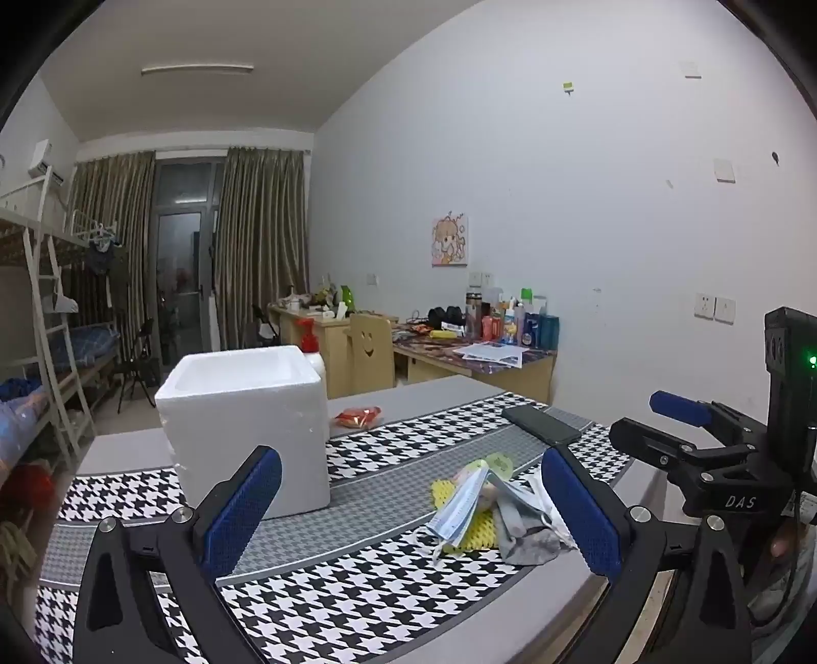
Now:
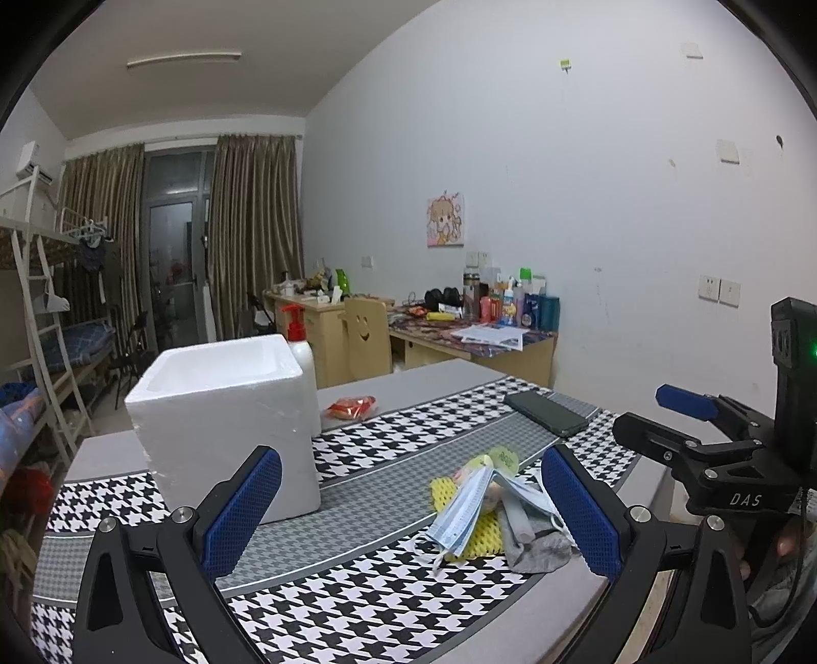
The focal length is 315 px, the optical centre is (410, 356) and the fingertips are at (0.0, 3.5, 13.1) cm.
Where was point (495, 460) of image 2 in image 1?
[491, 464]
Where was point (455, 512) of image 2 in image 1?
[453, 508]
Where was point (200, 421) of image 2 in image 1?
[225, 419]
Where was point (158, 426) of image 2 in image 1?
[184, 422]
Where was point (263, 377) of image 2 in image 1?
[280, 382]
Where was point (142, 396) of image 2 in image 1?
[171, 394]
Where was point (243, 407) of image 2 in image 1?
[266, 407]
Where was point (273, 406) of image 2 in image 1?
[292, 408]
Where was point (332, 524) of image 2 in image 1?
[340, 519]
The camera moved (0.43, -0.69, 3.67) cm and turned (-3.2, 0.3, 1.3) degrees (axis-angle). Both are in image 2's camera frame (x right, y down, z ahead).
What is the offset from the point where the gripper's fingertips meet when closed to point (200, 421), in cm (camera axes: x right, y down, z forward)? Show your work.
Match in image 1: (225, 419)
Lens distortion: too large to triangulate
Estimated depth ≈ 21.5 cm
Right of the camera ≈ -17.4 cm
Down from the camera ≈ 5.4 cm
Offset = (right, down, depth) - fingertips = (-17.4, 5.4, 21.5) - (0.0, 3.5, 13.1) = (-17.4, 1.9, 8.4) cm
Would the fingertips close on that exact spot? no
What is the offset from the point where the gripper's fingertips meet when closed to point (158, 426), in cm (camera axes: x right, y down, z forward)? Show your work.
Match in image 1: (184, 422)
Lens distortion: too large to triangulate
Estimated depth ≈ 19.4 cm
Right of the camera ≈ -21.0 cm
Down from the camera ≈ 5.9 cm
Offset = (right, down, depth) - fingertips = (-21.0, 5.9, 19.4) - (0.0, 3.5, 13.1) = (-21.0, 2.4, 6.3) cm
Would the fingertips close on that exact spot? no
